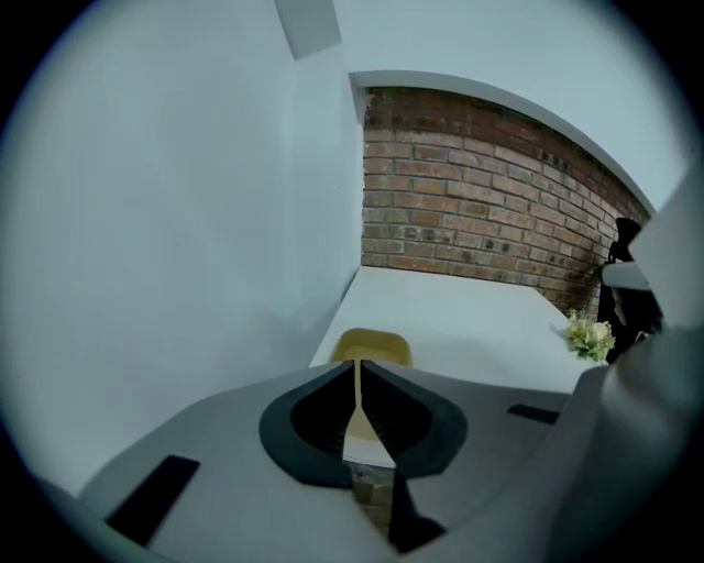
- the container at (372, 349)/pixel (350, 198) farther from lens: pixel (350, 198)
